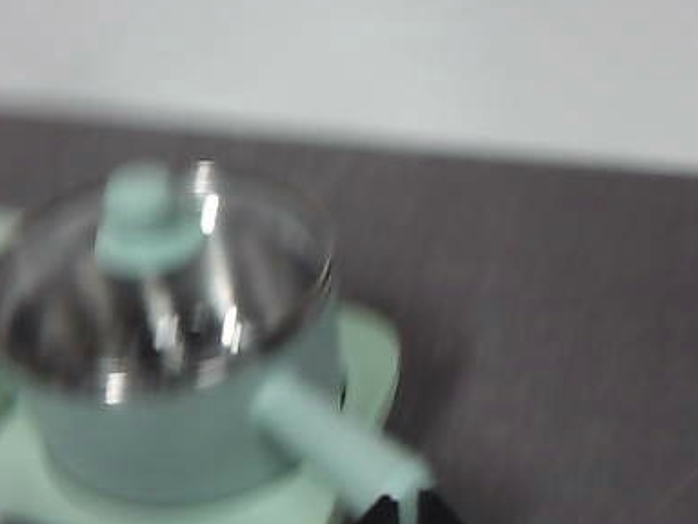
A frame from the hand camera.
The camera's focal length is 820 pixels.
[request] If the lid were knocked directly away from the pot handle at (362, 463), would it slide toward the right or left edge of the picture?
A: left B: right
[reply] A: left
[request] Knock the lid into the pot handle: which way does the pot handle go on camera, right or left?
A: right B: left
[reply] A: right
